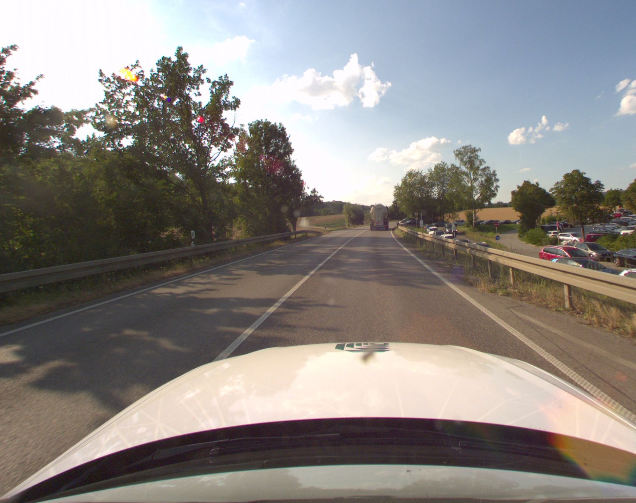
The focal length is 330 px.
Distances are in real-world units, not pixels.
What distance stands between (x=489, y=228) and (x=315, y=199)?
130 ft

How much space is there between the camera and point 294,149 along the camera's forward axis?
31509 millimetres

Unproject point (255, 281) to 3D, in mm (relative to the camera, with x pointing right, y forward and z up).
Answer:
(-1541, 8913, -730)

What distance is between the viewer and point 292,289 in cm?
754

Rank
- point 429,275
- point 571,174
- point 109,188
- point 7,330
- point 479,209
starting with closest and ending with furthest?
point 7,330 < point 429,275 < point 109,188 < point 571,174 < point 479,209

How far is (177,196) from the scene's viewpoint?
22.7 meters

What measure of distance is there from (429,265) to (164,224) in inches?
501

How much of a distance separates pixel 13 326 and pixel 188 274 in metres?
4.90

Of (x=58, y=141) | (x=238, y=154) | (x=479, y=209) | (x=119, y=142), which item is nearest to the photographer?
(x=58, y=141)

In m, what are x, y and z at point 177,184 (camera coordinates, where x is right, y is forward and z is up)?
(-7.79, 19.34, 3.78)

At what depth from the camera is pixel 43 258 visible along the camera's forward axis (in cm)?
999

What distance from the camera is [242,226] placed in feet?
91.6

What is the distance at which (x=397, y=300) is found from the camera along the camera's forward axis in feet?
19.8

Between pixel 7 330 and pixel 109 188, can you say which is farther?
pixel 109 188

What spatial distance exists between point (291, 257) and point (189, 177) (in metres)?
8.22

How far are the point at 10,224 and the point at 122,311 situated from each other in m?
5.06

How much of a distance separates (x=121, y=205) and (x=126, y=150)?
4.81 m

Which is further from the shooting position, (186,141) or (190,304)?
(186,141)

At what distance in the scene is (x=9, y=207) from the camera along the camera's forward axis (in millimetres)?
10284

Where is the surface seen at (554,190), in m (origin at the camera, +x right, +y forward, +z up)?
(26.88, 33.81, 6.75)

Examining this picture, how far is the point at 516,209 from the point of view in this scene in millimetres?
51929

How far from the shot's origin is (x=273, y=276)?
9.64 metres

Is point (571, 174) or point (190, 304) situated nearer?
point (190, 304)
